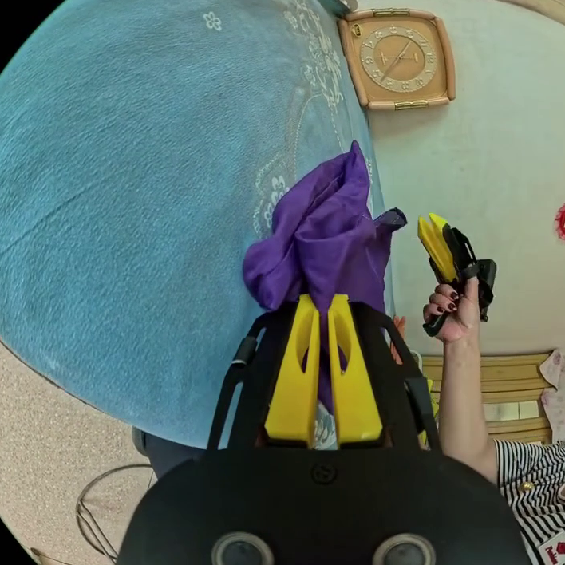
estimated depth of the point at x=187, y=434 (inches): 5
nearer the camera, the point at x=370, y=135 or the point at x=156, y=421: point at x=156, y=421
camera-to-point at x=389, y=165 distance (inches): 39
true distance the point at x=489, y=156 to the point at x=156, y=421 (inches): 57
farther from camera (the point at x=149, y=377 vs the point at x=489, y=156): point at x=489, y=156
